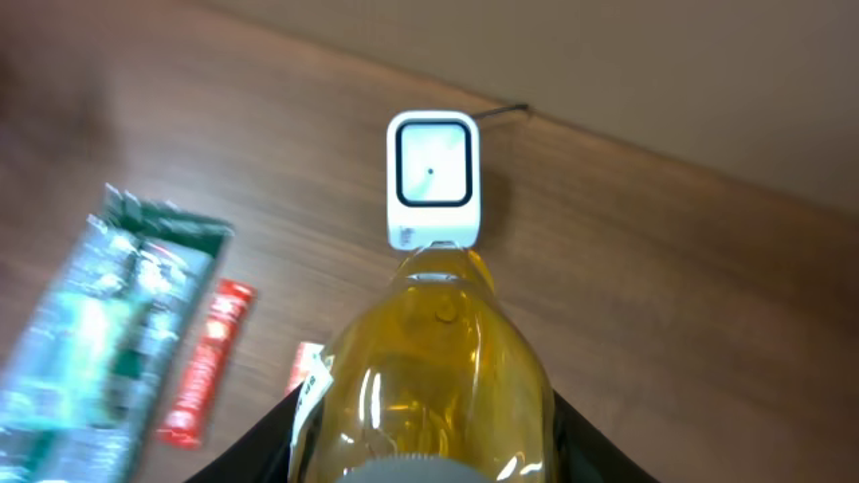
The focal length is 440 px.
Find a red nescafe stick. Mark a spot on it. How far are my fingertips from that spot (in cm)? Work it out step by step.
Where the fingertips would meet: pixel (424, 400), depth: about 9.5 cm
Red nescafe stick: pixel (180, 431), depth: about 39.5 cm
Forward = object depth - fingertip depth = 39.5 - 9.5 = 30.0 cm
Right of the fingertips: about -22.3 cm
Down from the fingertips: about 14.0 cm
Total distance = sqrt(forward^2 + right^2 + down^2) = sqrt(30.0^2 + (-22.3)^2 + 14.0^2) = 39.9 cm
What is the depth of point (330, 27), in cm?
52.6
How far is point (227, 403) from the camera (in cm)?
41.1
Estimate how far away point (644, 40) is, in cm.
39.8
